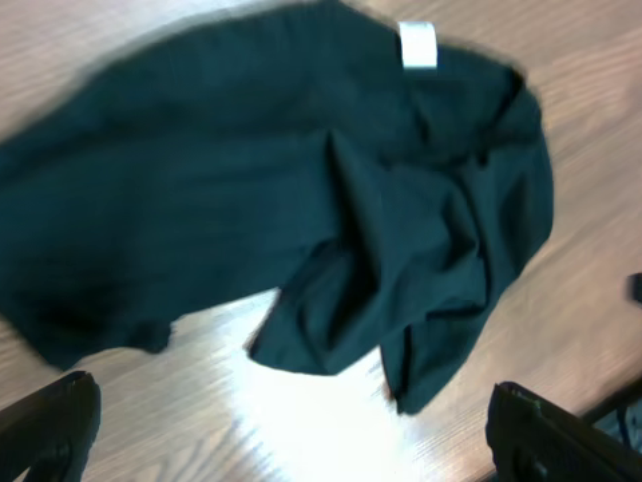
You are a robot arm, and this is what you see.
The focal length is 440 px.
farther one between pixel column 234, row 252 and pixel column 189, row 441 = Pixel column 189, row 441
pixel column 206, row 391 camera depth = 13.7 inches
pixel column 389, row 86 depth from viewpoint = 13.6 inches
